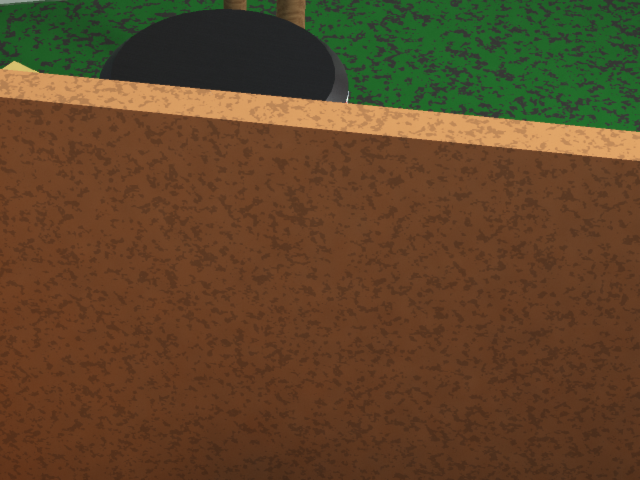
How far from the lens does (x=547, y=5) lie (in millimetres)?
2456

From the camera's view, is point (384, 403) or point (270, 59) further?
point (270, 59)

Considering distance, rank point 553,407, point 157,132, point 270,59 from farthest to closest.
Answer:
1. point 270,59
2. point 553,407
3. point 157,132

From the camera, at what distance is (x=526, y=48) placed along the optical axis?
2378 millimetres

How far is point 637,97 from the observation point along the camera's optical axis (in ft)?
7.55

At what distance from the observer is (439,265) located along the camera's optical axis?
0.43m

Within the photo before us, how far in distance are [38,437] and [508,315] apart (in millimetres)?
140

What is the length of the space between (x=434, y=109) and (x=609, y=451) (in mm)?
1818

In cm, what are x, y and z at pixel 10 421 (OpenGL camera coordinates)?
(-8.5, -5.0, -49.4)

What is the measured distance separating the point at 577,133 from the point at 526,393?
0.08 m

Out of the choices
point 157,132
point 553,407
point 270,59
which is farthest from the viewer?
point 270,59

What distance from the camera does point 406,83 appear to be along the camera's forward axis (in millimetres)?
2314

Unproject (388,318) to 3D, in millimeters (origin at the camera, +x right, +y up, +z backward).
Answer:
(17, -20, -449)

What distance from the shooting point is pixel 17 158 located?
43.1 cm

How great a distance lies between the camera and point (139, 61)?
1.752 ft

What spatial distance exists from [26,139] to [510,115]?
187.0 centimetres

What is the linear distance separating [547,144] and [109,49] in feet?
6.52

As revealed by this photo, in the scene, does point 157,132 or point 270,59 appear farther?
point 270,59

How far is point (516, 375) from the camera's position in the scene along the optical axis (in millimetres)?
456

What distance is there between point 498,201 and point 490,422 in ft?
0.24

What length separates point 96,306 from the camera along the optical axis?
0.46 meters

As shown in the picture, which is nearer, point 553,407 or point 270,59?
point 553,407

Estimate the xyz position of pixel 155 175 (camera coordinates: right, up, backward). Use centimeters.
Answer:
(-3.9, 1.5, -42.9)
